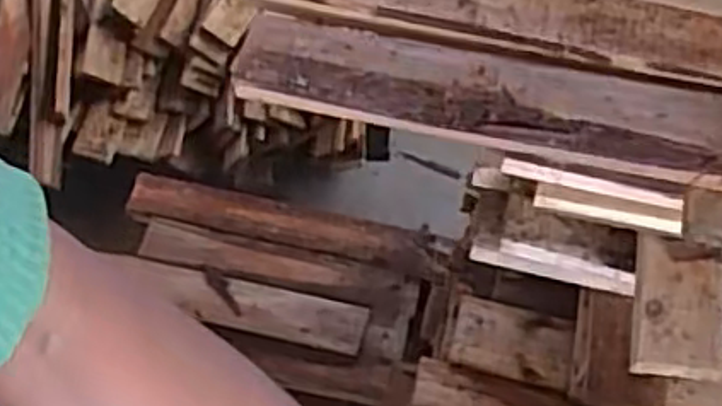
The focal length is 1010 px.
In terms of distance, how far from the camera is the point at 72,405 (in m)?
0.407

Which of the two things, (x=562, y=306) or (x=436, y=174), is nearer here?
(x=562, y=306)

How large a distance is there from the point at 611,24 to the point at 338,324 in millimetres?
1069

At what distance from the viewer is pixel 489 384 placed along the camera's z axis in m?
0.559

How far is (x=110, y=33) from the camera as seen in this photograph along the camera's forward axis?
1906mm

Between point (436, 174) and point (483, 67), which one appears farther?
point (436, 174)

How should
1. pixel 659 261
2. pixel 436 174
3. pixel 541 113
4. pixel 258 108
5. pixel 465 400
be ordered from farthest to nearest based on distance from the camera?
1. pixel 436 174
2. pixel 258 108
3. pixel 465 400
4. pixel 659 261
5. pixel 541 113

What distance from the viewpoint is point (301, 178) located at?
2.212 m

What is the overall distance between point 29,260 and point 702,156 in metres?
0.280

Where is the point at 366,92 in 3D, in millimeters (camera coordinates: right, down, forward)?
(2, -49, 451)

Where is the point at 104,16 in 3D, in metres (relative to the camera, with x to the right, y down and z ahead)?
(-0.493, -0.360, 1.918)

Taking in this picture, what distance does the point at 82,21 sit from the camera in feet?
6.269

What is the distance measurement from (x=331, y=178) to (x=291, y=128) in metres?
0.386

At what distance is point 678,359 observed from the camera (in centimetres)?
46.9

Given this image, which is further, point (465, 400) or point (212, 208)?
point (212, 208)

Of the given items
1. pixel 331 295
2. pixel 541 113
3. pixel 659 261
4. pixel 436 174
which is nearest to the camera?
pixel 541 113

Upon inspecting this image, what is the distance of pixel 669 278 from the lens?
48.7cm

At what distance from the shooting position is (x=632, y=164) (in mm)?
445

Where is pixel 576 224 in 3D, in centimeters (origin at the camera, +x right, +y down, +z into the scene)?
(11.2, 1.1, 52.8)

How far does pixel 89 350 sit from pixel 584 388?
267 millimetres

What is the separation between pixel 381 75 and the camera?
45.4 cm

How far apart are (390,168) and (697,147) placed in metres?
1.741
